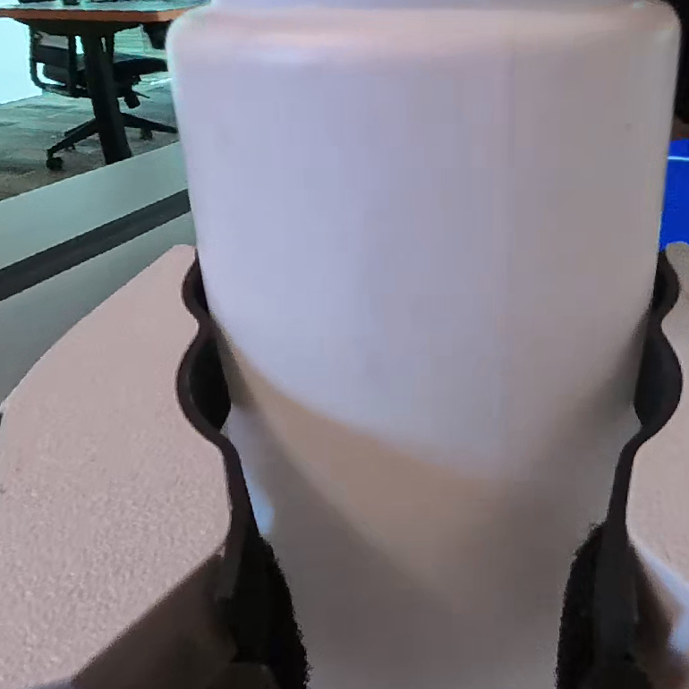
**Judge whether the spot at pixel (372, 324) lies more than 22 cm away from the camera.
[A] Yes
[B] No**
[B]

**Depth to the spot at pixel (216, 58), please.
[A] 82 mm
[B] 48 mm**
[A]

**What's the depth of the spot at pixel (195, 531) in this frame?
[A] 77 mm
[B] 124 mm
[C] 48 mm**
[A]

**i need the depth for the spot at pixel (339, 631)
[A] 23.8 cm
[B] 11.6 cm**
[B]

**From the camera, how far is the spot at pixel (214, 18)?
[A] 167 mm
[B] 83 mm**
[B]

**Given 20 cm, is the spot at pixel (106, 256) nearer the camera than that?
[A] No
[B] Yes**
[A]

